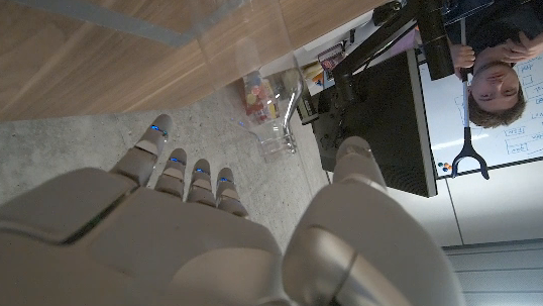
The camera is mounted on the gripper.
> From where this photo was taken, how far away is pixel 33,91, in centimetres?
20.5 cm.
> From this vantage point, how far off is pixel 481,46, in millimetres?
1126 mm.
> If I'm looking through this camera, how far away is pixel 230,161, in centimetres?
70.1 cm.
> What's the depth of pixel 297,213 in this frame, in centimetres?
118.1 cm.
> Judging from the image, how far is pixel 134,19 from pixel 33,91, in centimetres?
14.4 cm.
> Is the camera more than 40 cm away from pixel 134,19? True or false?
False.
